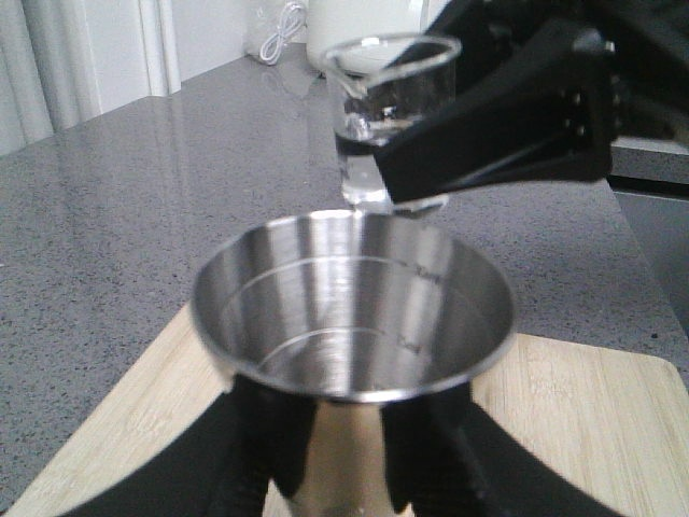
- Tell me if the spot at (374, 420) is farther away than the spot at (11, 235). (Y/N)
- N
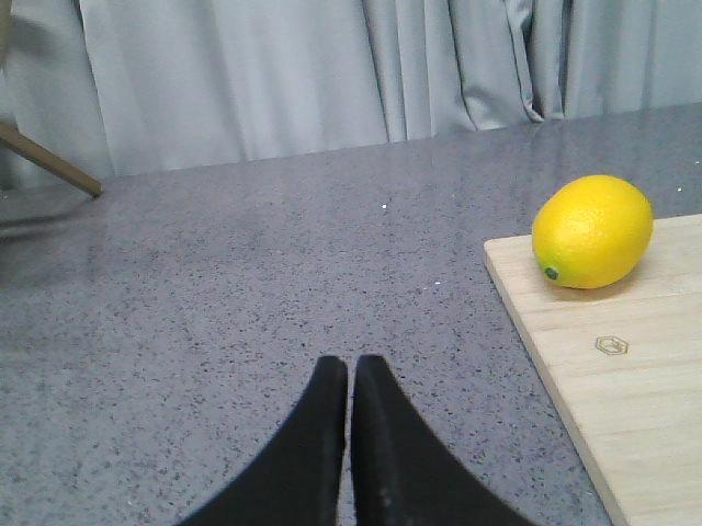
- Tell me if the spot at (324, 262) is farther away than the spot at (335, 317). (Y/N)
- Y
